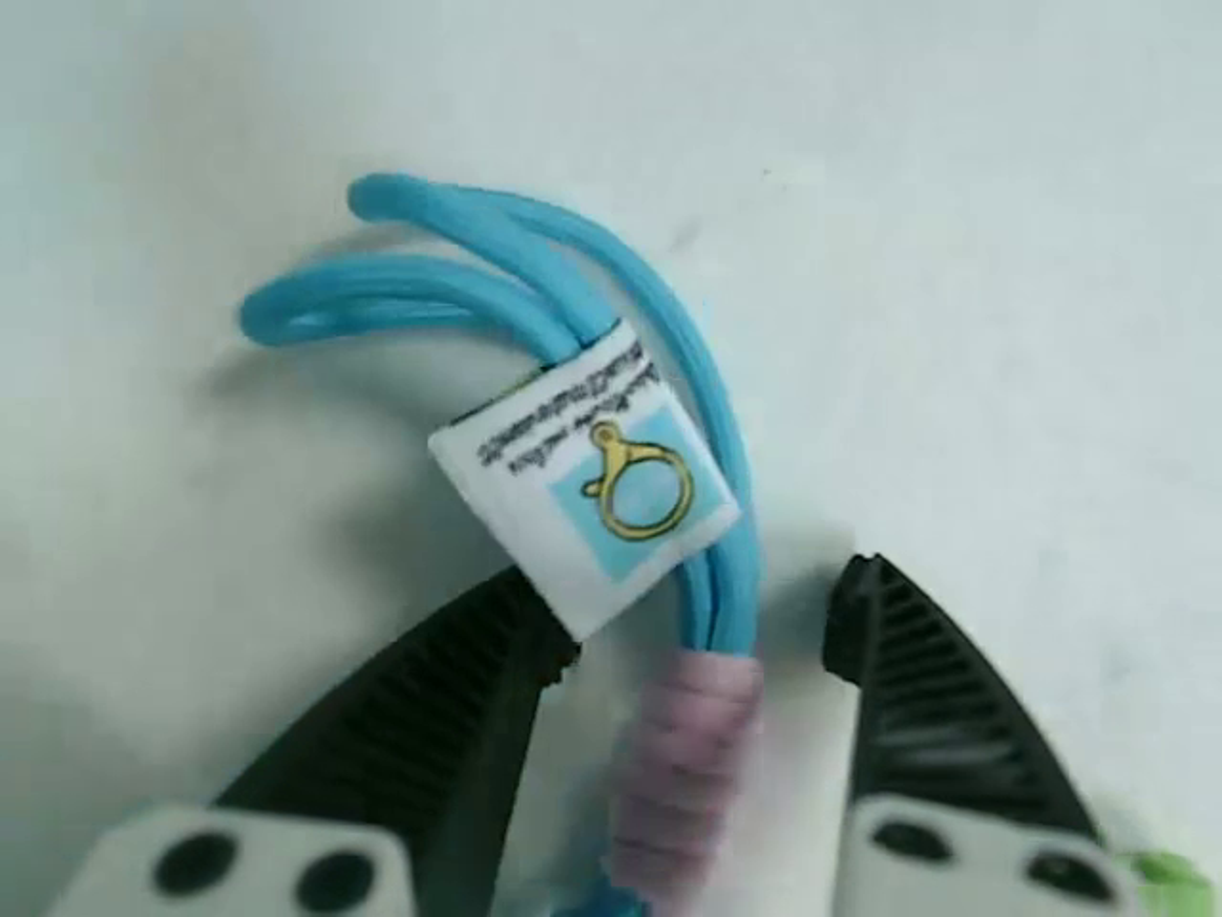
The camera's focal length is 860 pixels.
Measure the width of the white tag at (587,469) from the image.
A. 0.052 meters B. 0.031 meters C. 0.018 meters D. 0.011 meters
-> B
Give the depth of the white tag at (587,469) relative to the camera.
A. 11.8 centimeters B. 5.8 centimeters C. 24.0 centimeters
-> A
